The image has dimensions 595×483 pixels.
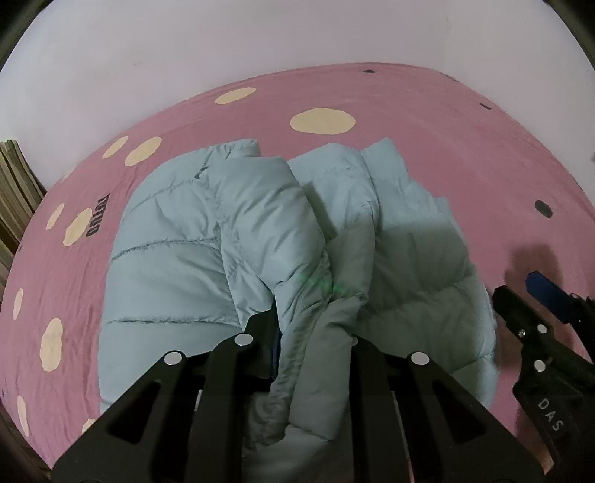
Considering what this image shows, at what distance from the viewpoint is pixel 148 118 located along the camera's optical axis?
1.784ft

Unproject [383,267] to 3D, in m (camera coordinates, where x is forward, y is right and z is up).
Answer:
(0.126, 0.052, -0.015)

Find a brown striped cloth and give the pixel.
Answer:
(15,193)

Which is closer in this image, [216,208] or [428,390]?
[428,390]

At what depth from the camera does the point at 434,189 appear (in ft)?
0.72

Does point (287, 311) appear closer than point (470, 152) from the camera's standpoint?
Yes

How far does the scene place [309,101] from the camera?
0.37 m

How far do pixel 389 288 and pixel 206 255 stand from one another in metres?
0.10

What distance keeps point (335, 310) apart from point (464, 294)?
9.9 cm

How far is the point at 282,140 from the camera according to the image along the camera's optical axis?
1.015 feet

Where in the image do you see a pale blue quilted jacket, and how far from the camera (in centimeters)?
(179, 268), 11.2 centimeters

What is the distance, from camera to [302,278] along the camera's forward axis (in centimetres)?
8.9

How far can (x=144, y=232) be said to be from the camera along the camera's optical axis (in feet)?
0.43

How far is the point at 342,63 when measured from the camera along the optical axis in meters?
0.54

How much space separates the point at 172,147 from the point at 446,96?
636mm

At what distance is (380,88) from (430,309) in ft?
1.58

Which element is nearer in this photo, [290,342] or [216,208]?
[290,342]

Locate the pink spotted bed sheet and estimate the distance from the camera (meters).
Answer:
(446, 130), 0.289 meters

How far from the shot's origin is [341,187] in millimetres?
148

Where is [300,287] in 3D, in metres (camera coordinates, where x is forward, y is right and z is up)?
(0.088, 0.002, -0.018)
